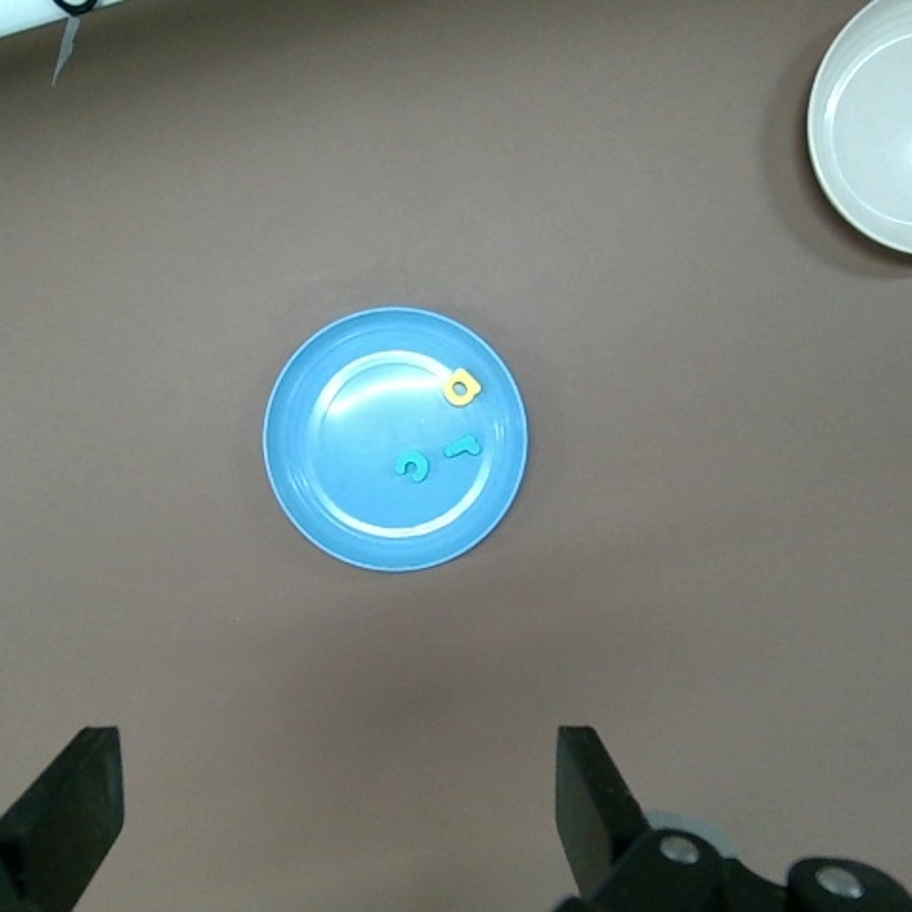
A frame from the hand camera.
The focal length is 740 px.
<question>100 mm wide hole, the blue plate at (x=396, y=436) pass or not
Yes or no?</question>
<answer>no</answer>
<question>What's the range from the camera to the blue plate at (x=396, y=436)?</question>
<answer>Seen from the camera, the blue plate at (x=396, y=436) lies at a depth of 56.6 cm.</answer>
